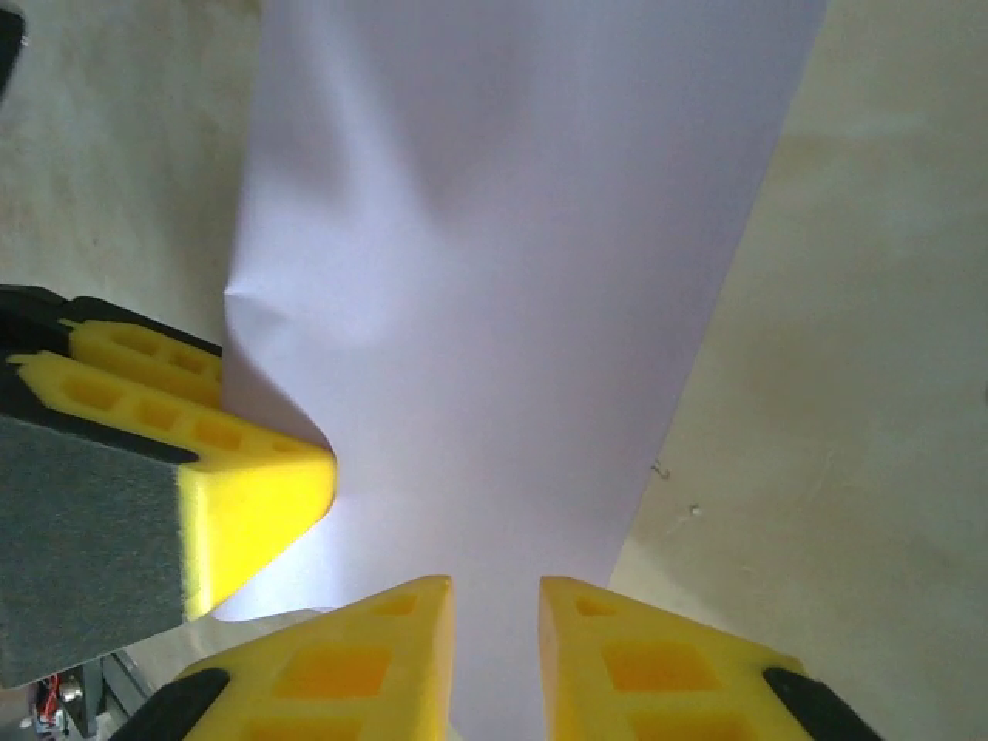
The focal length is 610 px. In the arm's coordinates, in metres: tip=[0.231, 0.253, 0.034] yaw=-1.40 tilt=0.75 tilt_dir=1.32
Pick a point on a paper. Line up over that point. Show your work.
Paper: pixel (499, 193)
Spot straight below the gripper: (584, 551)
Error right in the image ≈ -0.019 m
Error up in the image ≈ 0.064 m
Image right, in the arm's axes = (cos(yaw), sin(yaw)) = (cos(-1.40), sin(-1.40)) = (0.170, -0.985)
Image up, in the arm's axes = (-sin(yaw), cos(yaw)) = (0.985, 0.170)
Move = error right · image right + error up · image up = -0.019 · (0.170, -0.985) + 0.064 · (0.985, 0.170) = (0.060, 0.030) m
New position = tip + move = (0.231, 0.253) + (0.060, 0.030) = (0.291, 0.283) m
Length of the move = √(0.060² + 0.030²) = 0.067 m
Lined up before the move (within 0.02 m)? 0.067 ≥ 0.02, so no
